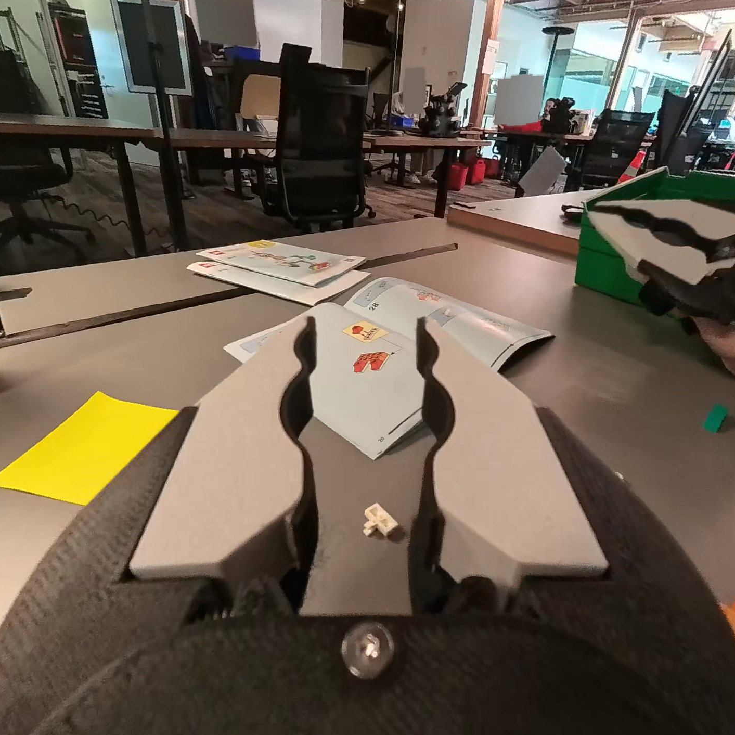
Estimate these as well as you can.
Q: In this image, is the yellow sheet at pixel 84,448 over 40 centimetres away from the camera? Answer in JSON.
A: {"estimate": false}
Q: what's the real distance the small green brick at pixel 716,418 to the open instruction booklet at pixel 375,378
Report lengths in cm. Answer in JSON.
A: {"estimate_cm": 23.3}
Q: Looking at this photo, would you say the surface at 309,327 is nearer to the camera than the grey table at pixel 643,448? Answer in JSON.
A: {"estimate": true}
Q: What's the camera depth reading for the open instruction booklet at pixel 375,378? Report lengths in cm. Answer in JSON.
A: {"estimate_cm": 30.5}
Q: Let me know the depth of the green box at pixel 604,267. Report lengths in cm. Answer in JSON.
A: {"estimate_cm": 48.3}
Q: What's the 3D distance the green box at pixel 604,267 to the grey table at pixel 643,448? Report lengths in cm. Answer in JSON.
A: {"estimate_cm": 29.4}
